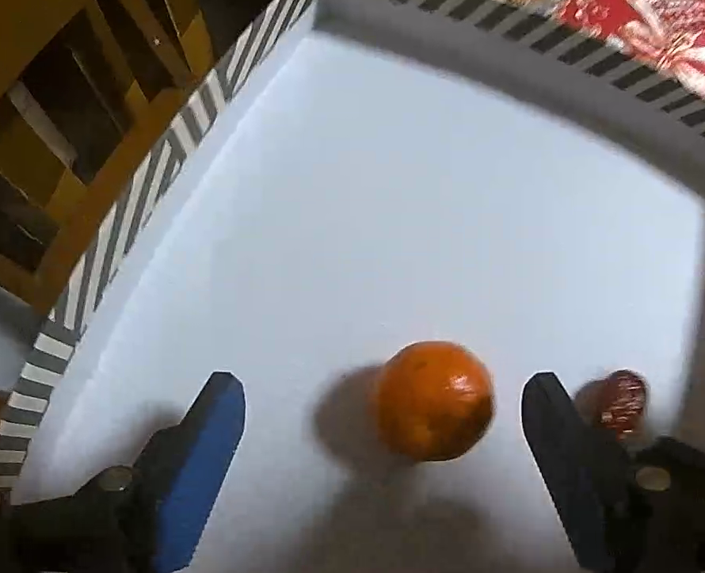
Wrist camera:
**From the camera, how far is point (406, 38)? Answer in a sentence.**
From the viewpoint of this photo, point (406, 38) is 7.5in away.

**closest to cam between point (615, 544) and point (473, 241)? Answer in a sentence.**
Between point (473, 241) and point (615, 544), the nearer to the camera turns out to be point (615, 544).

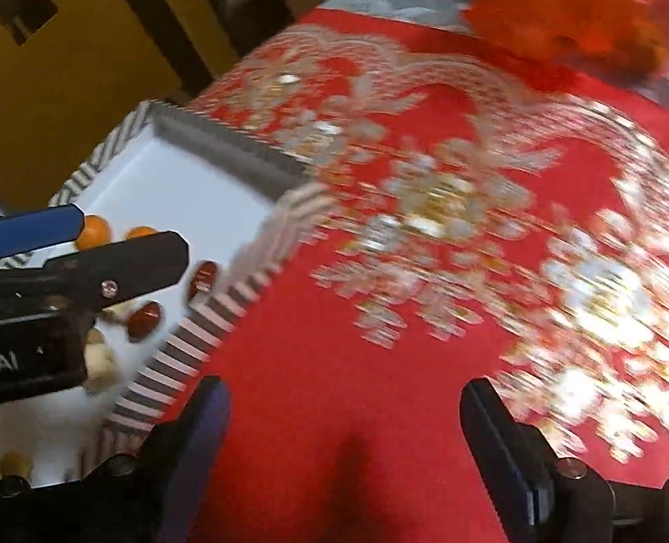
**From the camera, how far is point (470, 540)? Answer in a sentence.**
From the viewpoint of this photo, point (470, 540) is 5.6in away.

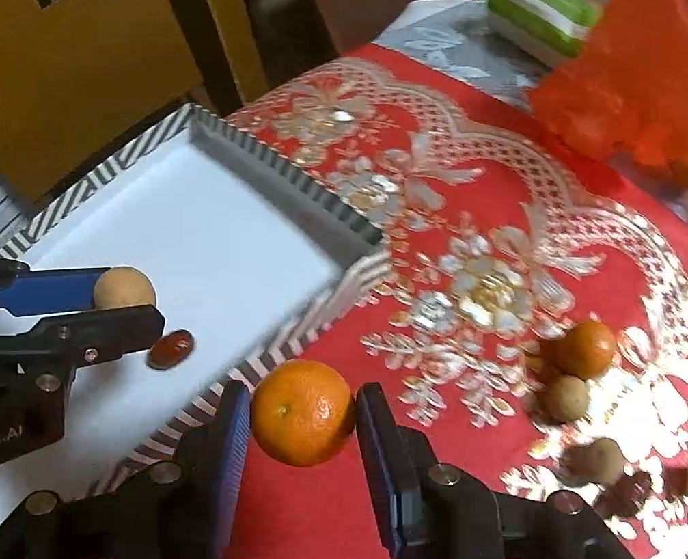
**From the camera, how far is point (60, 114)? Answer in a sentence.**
From the viewpoint of this photo, point (60, 114) is 19.9in away.

